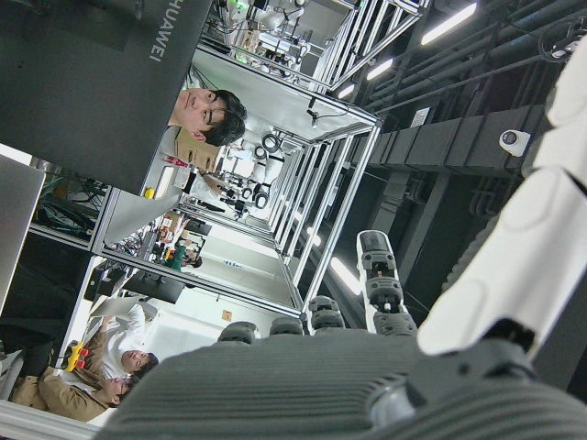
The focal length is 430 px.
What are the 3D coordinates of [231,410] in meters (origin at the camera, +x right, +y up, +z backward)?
(-0.015, -0.044, -0.100)

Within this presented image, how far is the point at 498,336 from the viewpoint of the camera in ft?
0.308

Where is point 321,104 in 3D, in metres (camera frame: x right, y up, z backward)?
(0.141, 0.632, -2.258)

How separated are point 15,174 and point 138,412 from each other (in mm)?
834

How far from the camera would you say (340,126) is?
2.887 metres

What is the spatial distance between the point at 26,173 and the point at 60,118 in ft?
0.617

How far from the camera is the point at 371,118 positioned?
7.396 feet

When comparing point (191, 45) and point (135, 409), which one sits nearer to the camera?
point (135, 409)

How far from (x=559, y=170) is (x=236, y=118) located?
56.89 inches

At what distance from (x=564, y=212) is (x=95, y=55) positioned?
2.430 ft

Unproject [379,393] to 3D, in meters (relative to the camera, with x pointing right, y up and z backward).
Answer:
(0.020, -0.041, -0.103)

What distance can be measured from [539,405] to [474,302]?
0.024 meters

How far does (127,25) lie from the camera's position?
2.202 ft

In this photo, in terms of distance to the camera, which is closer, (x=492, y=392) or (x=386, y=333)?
(x=492, y=392)

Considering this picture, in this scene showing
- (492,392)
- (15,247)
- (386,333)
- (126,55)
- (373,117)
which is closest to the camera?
(492,392)

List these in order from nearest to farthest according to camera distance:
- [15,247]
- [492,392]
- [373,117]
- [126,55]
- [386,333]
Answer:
[492,392] → [386,333] → [126,55] → [15,247] → [373,117]

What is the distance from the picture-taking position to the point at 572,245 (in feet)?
0.319

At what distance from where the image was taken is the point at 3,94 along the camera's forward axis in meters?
0.680

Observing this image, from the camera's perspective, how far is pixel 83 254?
7.545ft

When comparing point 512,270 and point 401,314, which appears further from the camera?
point 401,314

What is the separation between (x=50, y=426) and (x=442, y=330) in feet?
1.982

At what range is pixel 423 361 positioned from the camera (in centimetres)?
10.1

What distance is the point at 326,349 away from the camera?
12.1 centimetres
